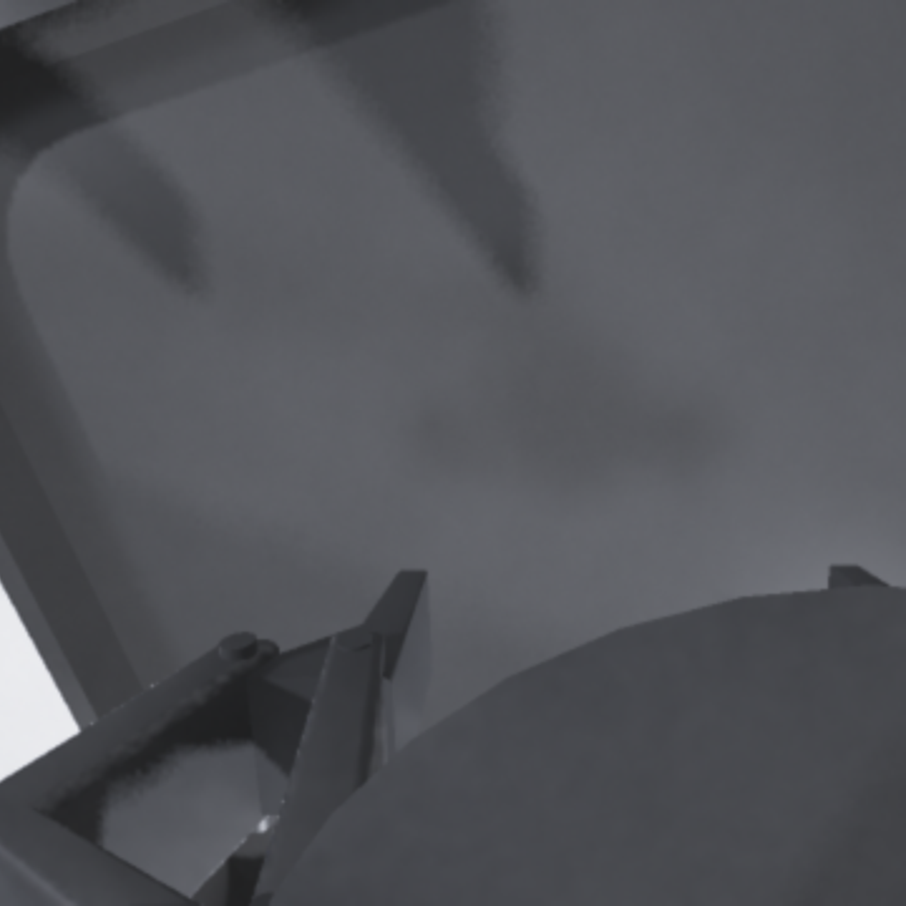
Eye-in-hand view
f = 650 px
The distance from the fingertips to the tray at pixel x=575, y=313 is 77 mm.
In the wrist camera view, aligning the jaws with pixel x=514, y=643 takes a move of 20 mm left and 36 mm down.
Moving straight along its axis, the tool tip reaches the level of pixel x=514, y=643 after 57 mm.
